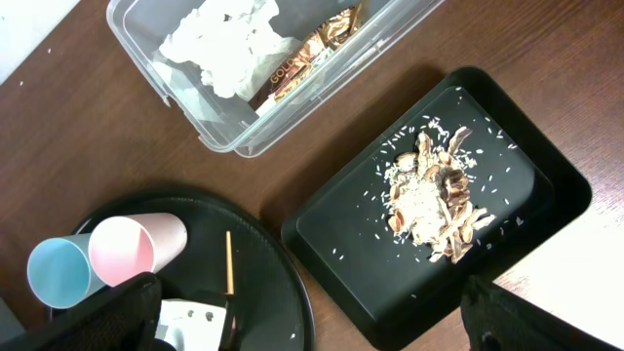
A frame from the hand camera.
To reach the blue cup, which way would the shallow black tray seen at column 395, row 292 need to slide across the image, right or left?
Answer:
Left
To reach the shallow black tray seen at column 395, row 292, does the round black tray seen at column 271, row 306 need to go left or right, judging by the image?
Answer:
Right
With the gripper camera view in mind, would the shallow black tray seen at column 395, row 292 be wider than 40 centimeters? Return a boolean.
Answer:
False
